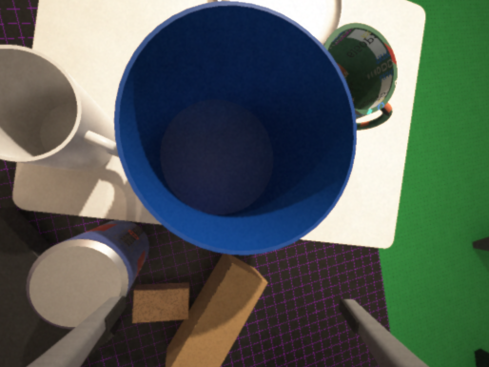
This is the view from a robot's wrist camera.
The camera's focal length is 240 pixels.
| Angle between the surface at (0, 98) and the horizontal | 90 degrees |
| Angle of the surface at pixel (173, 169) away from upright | 90 degrees |
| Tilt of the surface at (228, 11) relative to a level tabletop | 90 degrees |
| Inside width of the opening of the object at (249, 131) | 0.173m |
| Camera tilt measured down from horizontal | 75 degrees |
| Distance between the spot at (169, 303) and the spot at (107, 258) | 0.141m |
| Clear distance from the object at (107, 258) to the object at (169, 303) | 0.018m |
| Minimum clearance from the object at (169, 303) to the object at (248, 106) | 0.087m |
